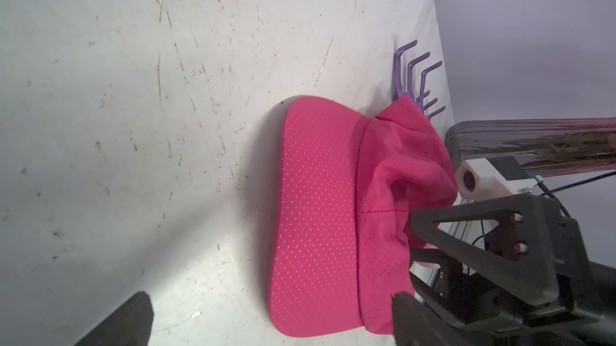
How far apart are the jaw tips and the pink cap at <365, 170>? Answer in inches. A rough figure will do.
5 in, roughly.
